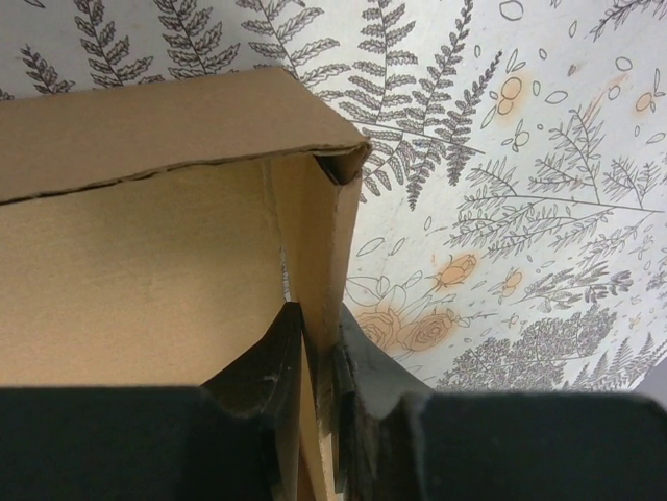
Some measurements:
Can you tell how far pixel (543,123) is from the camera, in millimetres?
It's 180mm away.

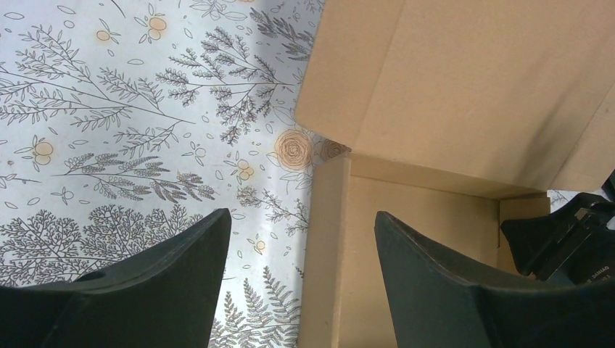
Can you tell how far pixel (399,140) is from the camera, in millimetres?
It's 238mm away.

